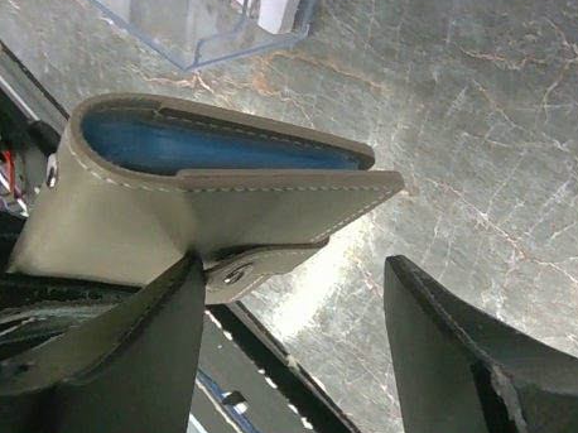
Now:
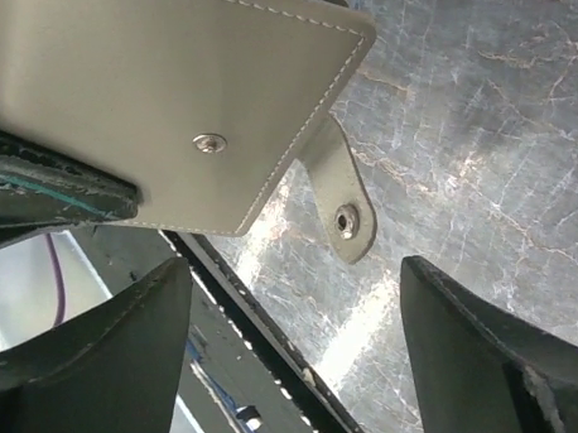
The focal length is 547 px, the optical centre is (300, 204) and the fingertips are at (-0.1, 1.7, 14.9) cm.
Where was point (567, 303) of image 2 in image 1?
[560, 316]
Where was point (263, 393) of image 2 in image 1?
[247, 380]
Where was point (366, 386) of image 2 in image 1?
[352, 381]
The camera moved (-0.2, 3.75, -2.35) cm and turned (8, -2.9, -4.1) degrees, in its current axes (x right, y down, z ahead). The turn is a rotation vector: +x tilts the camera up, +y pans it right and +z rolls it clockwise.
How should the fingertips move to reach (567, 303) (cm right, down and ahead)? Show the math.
Same point in image 1: (560, 316)
Lens distortion: small
With the camera's turn undone = (560, 316) rotated by (-8, 2.9, 4.1) degrees = (595, 424)
Parallax in y = 424 - 303 = 121 px
Pixels from centre = 424 - 204 = 220 px
Depth = (focal length * move down - pixels from centre * move ahead) / parallax = (547 * 3.75 - 220 * (-2.35)) / 121 = (2051.25 - (-517)) / 121 = 2568.25 / 121 = 21.2 cm
Right of the camera = (x - centre x) * depth / focal length = (567 - 300) * 21.2 / 547 = 10.3 cm
Down from the camera = (y - centre y) * depth / focal length = (303 - 204) * 21.2 / 547 = 3.8 cm
Offset = (right, down, depth) - fingertips = (10.3, 3.8, 21.2) - (-0.1, 1.7, 14.9) = (10.4, 2.1, 6.3) cm
Would the fingertips close on that exact spot? no
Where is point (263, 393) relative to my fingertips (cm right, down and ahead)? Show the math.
Same point in image 1: (247, 380)
Lens distortion: small
With the camera's turn undone = (247, 380) rotated by (-8, 2.9, 4.1) degrees = (257, 464)
Parallax in y = 464 - 393 = 71 px
Pixels from centre = 464 - 204 = 260 px
Depth = (focal length * move down - pixels from centre * move ahead) / parallax = (547 * 3.75 - 260 * (-2.35)) / 71 = (2051.25 - (-611)) / 71 = 2662.25 / 71 = 37.5 cm
Right of the camera = (x - centre x) * depth / focal length = (263 - 300) * 37.5 / 547 = -2.5 cm
Down from the camera = (y - centre y) * depth / focal length = (393 - 204) * 37.5 / 547 = 13.0 cm
Offset = (right, down, depth) - fingertips = (-2.5, 13.0, 37.5) - (-0.1, 1.7, 14.9) = (-2.4, 11.3, 22.6) cm
Would the fingertips close on that exact spot? no
